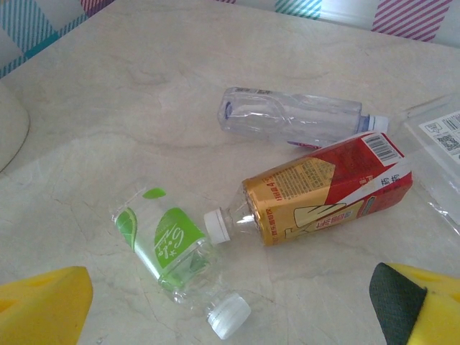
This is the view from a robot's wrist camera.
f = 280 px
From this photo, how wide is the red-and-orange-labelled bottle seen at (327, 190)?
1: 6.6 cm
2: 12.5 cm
1: 6.6 cm
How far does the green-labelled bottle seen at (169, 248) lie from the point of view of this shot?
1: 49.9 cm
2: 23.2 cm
2: 23.2 cm
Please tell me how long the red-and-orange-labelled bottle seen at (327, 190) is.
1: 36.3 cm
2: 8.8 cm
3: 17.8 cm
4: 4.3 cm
3: 17.8 cm
